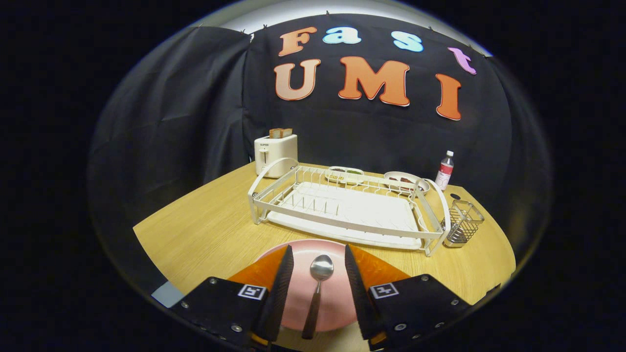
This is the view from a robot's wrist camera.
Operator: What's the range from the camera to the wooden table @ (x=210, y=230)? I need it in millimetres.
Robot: In camera coordinates, the wooden table @ (x=210, y=230) has a depth of 284 mm.
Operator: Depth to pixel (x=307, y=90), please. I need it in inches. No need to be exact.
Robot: Pixel (x=307, y=90) has a depth from the camera of 28 in.
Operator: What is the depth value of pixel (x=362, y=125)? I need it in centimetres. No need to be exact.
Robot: Pixel (x=362, y=125) appears at a camera distance of 70 cm.
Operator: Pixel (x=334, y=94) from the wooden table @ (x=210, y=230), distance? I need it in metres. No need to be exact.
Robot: Measured point to point, pixel (x=334, y=94) and the wooden table @ (x=210, y=230) are 0.80 m apart.
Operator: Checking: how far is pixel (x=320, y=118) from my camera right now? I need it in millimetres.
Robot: Pixel (x=320, y=118) lies at roughly 752 mm from the camera.
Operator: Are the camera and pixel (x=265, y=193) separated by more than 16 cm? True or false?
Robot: true
